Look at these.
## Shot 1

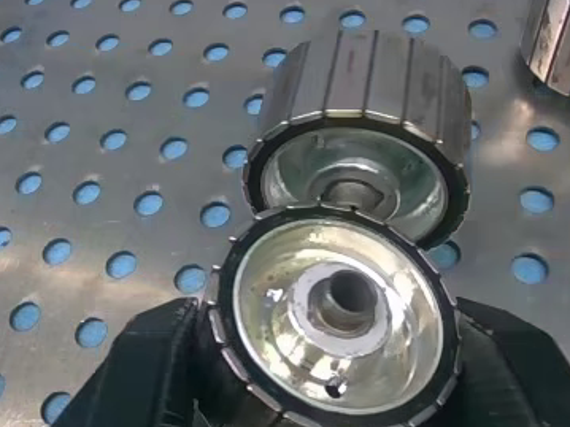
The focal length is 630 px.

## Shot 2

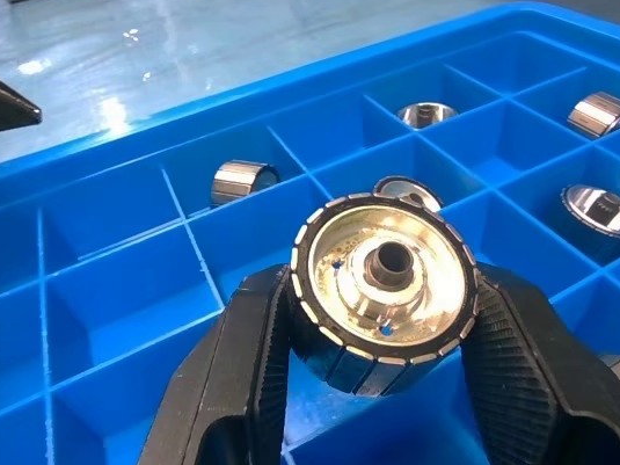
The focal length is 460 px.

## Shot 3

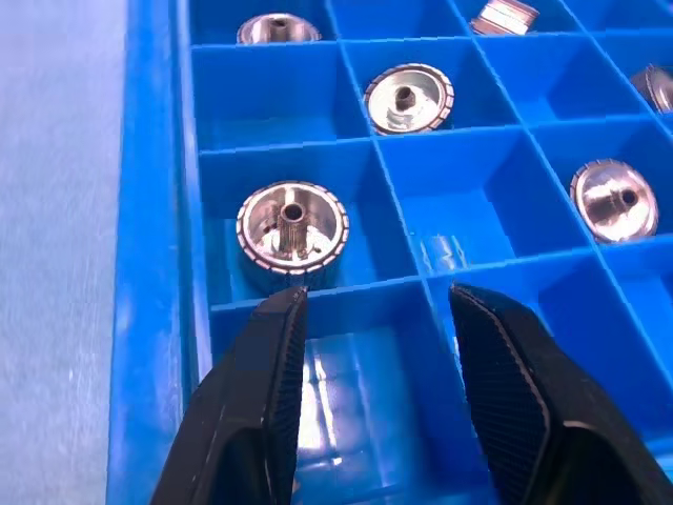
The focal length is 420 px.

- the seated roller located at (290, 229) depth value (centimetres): 13
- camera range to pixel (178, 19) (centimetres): 14
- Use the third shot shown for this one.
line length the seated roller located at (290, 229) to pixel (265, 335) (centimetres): 6
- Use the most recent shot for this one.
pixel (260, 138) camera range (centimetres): 18
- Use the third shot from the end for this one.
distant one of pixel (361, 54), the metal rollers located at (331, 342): pixel (361, 54)
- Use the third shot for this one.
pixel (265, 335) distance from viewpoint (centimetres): 7
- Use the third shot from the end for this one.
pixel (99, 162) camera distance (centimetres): 15
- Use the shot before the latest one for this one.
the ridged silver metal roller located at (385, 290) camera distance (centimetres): 8
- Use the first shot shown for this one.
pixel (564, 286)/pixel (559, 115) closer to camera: pixel (564, 286)
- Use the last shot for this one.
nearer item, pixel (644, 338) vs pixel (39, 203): pixel (644, 338)
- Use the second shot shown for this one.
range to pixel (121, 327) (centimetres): 19
